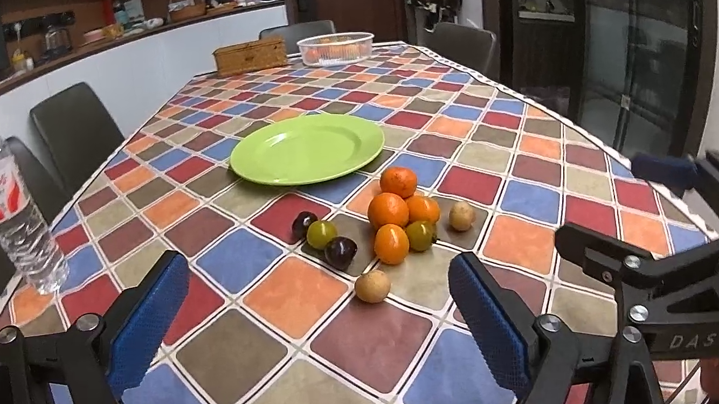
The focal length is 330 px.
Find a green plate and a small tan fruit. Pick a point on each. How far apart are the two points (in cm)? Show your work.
Green plate: pixel (309, 148), depth ≈ 48.9 cm
Small tan fruit: pixel (374, 285), depth ≈ 23.1 cm
Gap across the image ≈ 12.3 cm
Depth gap = 48.9 - 23.1 = 25.8 cm
Distance = √(gap across the image² + depth gap²) = √(12.3² + 25.8²) = 28.6 cm
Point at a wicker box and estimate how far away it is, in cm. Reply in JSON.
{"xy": [261, 54], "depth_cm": 110.2}
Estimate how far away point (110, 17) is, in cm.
193.8
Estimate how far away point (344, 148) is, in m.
0.473
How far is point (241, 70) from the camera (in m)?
1.113
